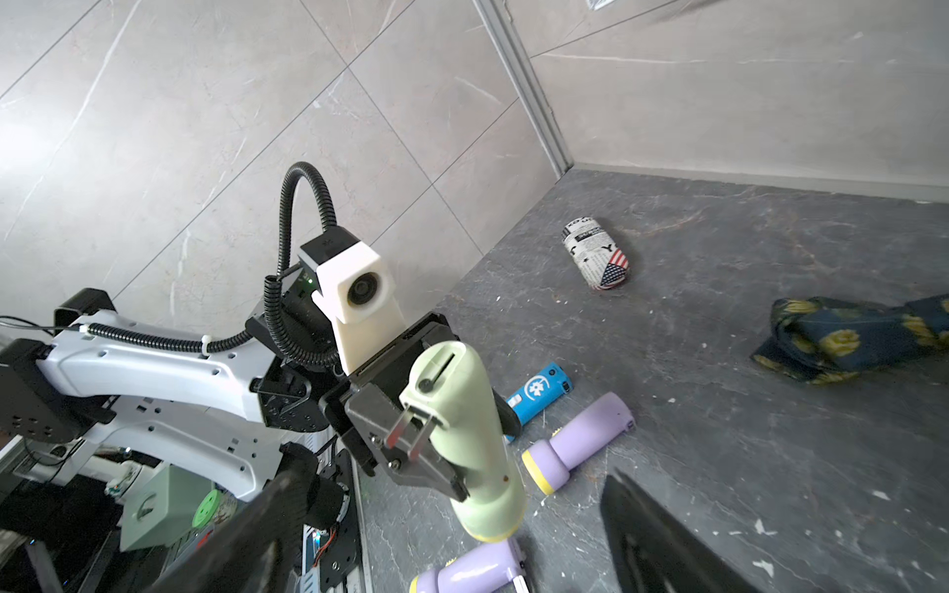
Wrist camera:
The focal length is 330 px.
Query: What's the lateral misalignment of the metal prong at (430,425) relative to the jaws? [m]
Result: 0.012 m left, more or less.
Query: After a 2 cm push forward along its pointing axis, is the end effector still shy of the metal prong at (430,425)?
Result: yep
